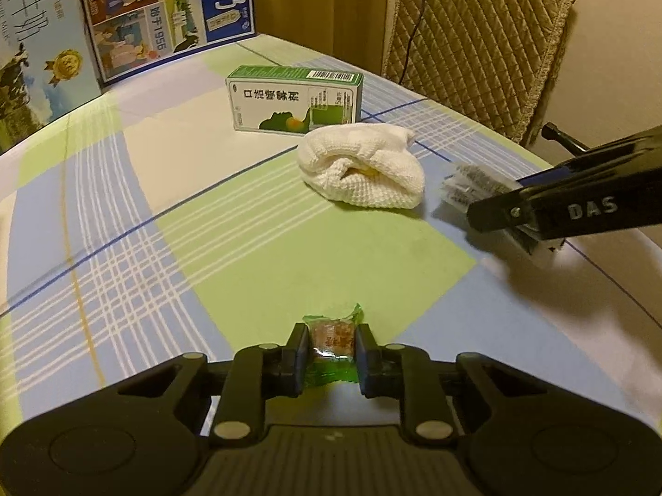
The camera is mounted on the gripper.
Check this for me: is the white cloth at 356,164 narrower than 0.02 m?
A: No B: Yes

A

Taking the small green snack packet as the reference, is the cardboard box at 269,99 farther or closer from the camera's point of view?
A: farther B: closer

A

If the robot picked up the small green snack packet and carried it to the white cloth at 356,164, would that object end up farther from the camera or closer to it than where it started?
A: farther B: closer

A

